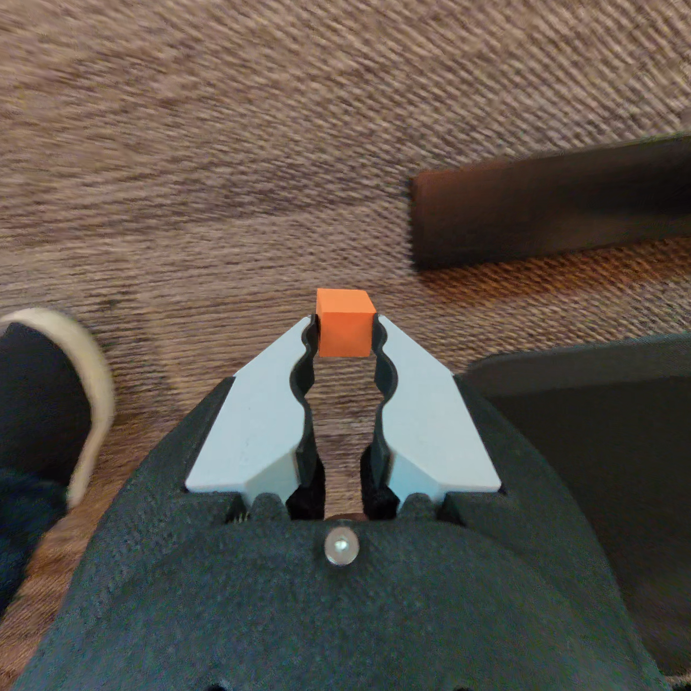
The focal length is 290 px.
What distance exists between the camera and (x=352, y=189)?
10.01 inches

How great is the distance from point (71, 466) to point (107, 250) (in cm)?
26.2

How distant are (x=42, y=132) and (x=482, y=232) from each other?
14.63 inches

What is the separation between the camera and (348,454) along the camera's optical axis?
14.93 inches

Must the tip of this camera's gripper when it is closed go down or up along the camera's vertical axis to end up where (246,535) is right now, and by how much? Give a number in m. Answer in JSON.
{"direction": "down", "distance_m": 0.048}

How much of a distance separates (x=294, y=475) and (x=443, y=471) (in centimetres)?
3.5

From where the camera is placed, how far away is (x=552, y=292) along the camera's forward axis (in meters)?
0.289

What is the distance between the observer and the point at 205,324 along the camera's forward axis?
1.011ft

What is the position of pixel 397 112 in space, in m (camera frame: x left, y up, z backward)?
(-0.041, 0.186, -0.231)

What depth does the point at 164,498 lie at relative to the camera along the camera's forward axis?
0.196 ft

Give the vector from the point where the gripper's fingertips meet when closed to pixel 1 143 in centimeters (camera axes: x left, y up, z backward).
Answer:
(28.6, 15.3, -8.9)

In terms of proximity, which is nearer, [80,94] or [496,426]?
[496,426]

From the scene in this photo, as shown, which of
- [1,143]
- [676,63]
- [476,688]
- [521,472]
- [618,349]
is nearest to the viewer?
[476,688]

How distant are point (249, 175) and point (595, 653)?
0.306 meters

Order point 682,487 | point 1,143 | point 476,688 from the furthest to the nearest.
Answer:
point 682,487 > point 1,143 > point 476,688

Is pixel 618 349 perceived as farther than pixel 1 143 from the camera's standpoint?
Yes

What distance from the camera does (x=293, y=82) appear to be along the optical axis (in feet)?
0.734

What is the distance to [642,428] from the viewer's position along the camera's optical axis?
1.114 feet

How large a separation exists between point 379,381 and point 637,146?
0.279 meters

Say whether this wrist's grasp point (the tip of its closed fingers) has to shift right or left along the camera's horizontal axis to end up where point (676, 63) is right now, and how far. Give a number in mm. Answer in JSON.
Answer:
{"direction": "right", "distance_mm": 247}

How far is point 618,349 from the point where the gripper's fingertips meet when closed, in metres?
0.326

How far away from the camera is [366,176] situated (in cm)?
25.0

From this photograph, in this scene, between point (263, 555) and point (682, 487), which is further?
point (682, 487)

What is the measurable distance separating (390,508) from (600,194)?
0.341m

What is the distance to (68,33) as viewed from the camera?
213mm

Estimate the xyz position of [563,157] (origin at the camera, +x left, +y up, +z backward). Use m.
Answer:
(-0.163, 0.141, -0.218)

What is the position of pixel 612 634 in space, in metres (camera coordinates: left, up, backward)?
(-0.040, -0.043, -0.043)
